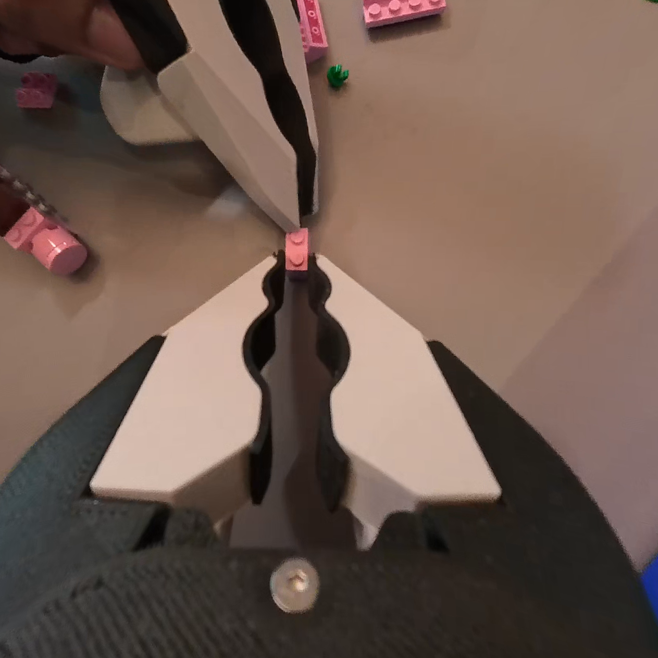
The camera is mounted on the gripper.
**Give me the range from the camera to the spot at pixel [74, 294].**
0.166 m

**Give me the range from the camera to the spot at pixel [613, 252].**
0.157 m

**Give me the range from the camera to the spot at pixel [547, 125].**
0.162 m

